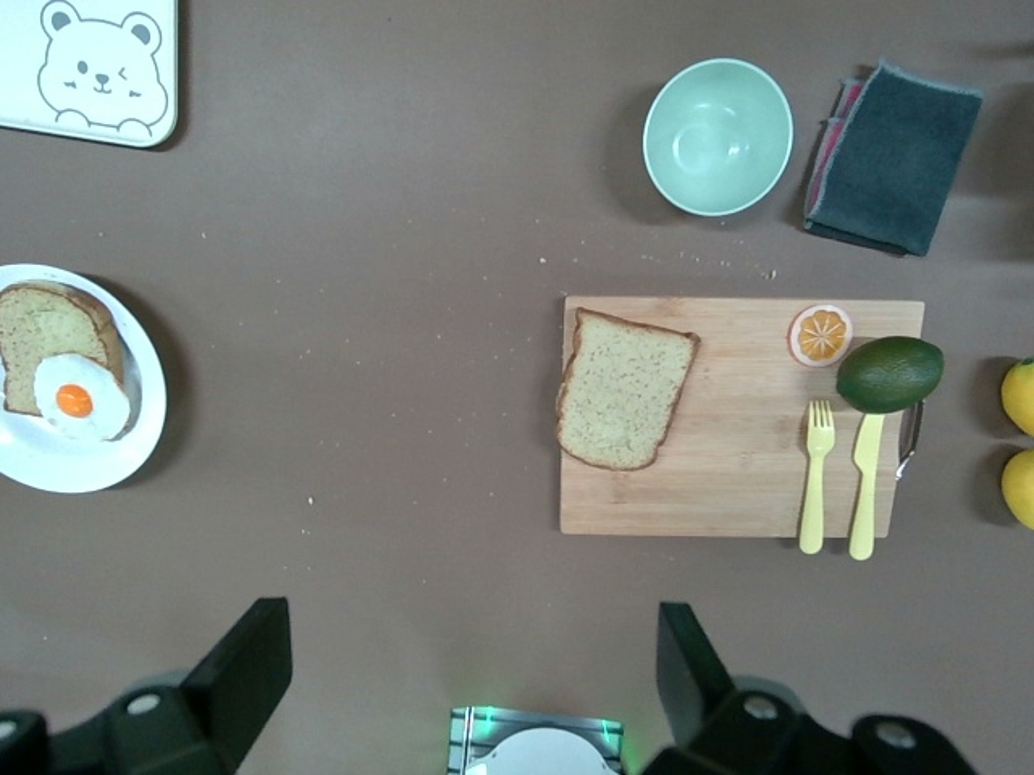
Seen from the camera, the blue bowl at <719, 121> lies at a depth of 533 millimeters.
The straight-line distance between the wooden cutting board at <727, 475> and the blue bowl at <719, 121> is 326 millimeters.
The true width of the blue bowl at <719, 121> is 118 millimeters.
